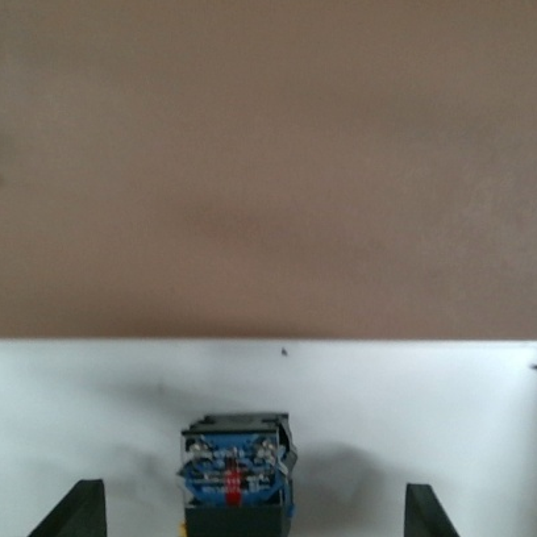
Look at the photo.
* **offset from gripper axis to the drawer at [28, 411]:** Left: 4.3 inches, up: 0.2 inches.
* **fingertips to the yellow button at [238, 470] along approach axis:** 0.8 inches.
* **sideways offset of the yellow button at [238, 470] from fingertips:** Left: 0.3 inches.
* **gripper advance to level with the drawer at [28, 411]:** 2.7 inches.
